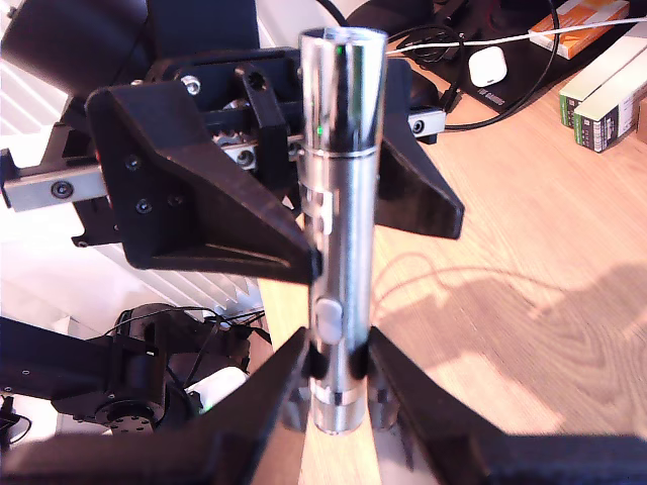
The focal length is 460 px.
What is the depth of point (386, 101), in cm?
16.7
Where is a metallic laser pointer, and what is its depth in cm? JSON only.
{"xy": [343, 233], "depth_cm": 10.0}
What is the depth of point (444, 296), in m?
0.488
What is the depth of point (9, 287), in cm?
115.2
